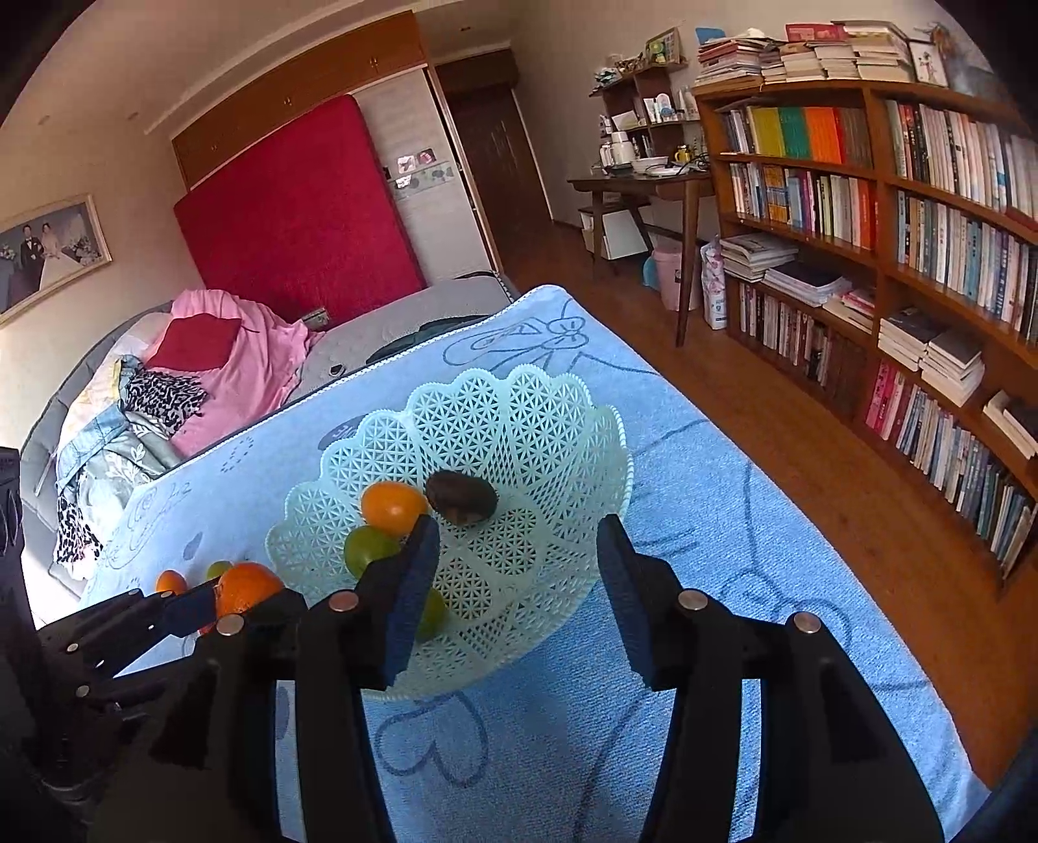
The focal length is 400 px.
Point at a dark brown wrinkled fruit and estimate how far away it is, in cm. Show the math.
Position in the image: (462, 498)
Opposite edges: (425, 488), (495, 509)
Apparent size = sqrt((495 - 425)^2 + (509 - 488)^2) = 73 px
Actual size ≈ 4.5 cm
Depth = focal length * actual size / apparent size = 400 * 4.5 / 73 = 24.7 cm
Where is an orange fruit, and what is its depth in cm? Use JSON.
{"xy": [246, 583], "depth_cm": 12.9}
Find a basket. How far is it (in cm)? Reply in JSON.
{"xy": [513, 574], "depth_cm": 20.0}
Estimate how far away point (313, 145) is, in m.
2.099
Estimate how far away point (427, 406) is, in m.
0.284
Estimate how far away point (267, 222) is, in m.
2.316
